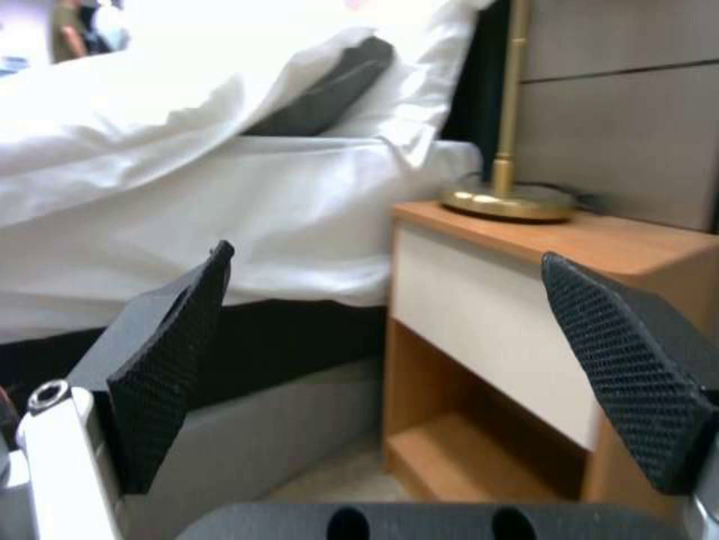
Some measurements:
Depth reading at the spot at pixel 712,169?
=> I'd say 20.6 inches.
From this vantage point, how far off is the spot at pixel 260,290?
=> Its depth is about 22.7 inches.
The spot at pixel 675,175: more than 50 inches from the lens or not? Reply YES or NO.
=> NO
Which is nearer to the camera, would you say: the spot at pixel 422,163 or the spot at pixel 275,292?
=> The spot at pixel 275,292, it seems.
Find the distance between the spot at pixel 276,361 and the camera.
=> Close to 26.0 inches.
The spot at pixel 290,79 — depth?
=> I'd estimate 23.3 inches.
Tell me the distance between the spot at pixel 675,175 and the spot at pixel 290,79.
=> Close to 24.3 inches.
